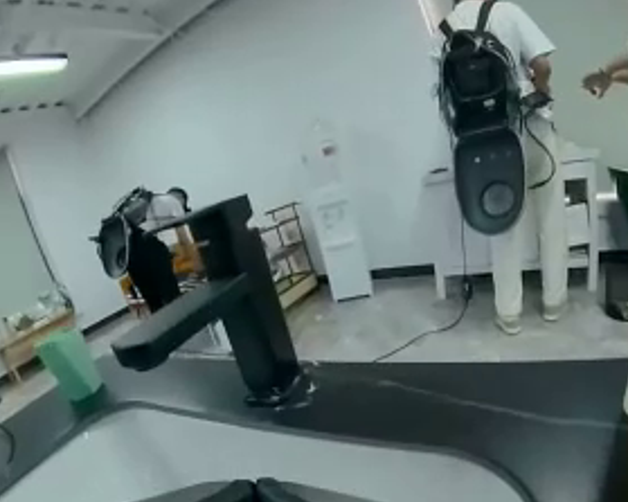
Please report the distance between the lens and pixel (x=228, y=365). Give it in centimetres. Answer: Approx. 38.4 cm.
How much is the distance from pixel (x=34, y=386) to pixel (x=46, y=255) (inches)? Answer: Approx. 65.0 in.
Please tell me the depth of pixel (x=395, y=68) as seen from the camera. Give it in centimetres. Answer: Approx. 248.7 cm.
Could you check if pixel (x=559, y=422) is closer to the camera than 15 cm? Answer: No.
